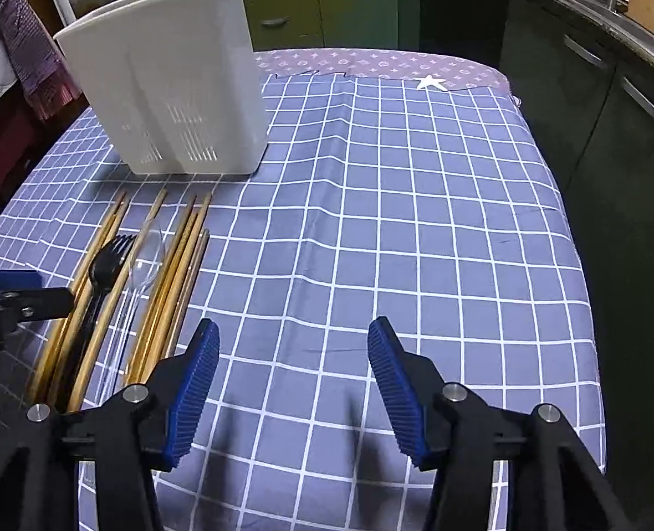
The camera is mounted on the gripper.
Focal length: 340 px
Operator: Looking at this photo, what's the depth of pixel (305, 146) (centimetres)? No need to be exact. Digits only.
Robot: 28
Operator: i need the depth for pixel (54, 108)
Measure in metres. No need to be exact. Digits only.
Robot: 0.92
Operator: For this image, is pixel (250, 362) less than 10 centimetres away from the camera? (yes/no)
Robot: No.
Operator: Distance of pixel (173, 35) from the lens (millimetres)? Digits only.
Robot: 157
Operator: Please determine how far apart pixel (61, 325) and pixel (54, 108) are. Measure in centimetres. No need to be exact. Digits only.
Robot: 132
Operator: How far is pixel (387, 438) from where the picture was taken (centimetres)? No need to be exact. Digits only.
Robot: 16
